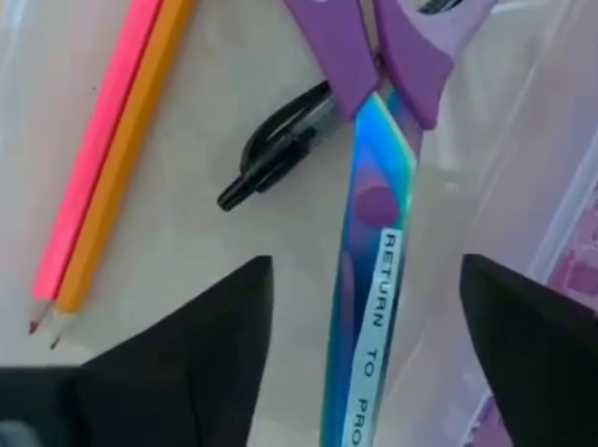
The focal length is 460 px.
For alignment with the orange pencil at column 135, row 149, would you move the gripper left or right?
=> left
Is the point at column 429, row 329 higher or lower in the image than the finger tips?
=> lower
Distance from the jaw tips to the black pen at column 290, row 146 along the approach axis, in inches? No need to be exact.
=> 1 in
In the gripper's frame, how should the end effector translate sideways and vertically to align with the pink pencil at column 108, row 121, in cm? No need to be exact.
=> 7 cm left, then 3 cm up
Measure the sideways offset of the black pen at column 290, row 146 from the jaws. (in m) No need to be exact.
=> 0.02 m left
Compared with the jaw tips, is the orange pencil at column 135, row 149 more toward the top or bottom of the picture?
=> top
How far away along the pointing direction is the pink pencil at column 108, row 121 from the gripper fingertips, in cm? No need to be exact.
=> 3 cm
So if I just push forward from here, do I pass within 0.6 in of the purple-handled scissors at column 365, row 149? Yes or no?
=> no
